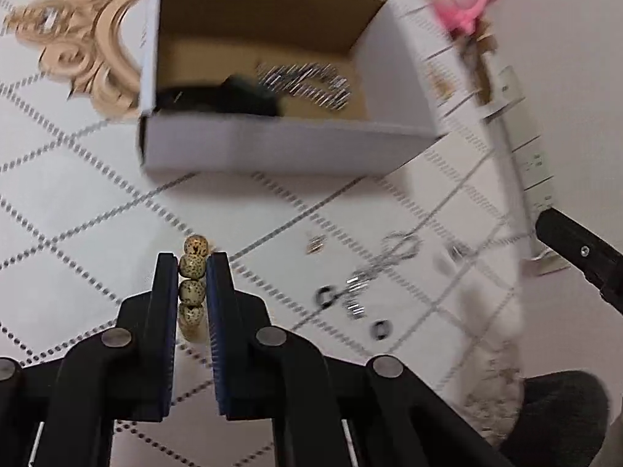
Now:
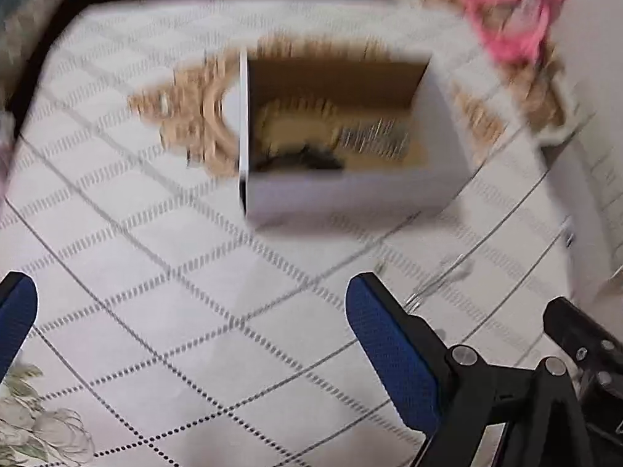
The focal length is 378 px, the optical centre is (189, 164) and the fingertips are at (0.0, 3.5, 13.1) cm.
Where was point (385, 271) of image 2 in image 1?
[321, 247]
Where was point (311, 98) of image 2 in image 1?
[233, 29]
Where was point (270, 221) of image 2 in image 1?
[176, 177]
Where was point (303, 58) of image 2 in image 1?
out of view
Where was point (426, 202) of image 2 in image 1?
[373, 164]
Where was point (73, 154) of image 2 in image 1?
out of view
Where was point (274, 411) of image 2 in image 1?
[185, 427]
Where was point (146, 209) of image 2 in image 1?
[17, 157]
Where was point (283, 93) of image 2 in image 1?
[198, 20]
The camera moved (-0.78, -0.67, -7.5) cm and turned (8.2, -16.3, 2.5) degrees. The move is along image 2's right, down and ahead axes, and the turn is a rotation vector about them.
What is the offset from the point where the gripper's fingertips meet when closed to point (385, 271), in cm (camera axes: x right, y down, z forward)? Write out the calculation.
Same point in image 1: (321, 247)
Lens distortion: too large to triangulate
Estimated depth ≈ 26.0 cm
Right of the camera ≈ 15.4 cm
Down from the camera ≈ 8.4 cm
From the fingertips = (right, down, depth) - fingertips = (15.4, 8.4, 26.0) - (0.0, 3.5, 13.1) = (15.4, 4.9, 12.9) cm
Between the fingers? no
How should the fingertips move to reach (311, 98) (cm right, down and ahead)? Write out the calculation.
Same point in image 1: (233, 29)
Lens distortion: too large to triangulate
Estimated depth ≈ 33.8 cm
Right of the camera ≈ 11.5 cm
Down from the camera ≈ -6.2 cm
From the fingertips = (right, down, depth) - fingertips = (11.5, -6.2, 33.8) - (0.0, 3.5, 13.1) = (11.5, -9.7, 20.7) cm
Between the fingers? no
